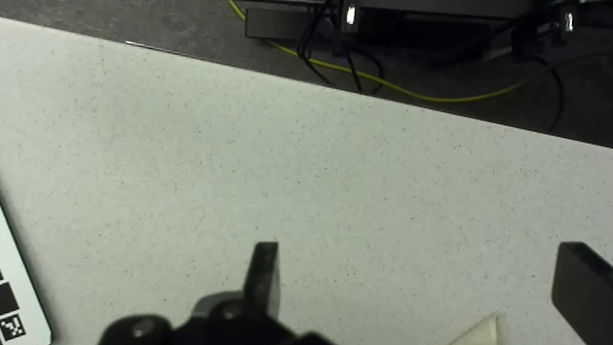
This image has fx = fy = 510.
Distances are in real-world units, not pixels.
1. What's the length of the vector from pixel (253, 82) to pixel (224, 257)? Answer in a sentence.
Measured point to point, pixel (253, 82) and pixel (224, 257) are 185 millimetres apart.
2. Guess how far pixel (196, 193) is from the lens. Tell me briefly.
In camera coordinates, pixel (196, 193) has a depth of 535 millimetres.
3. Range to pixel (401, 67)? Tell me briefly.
Looking through the camera, pixel (401, 67) is about 1360 millimetres away.
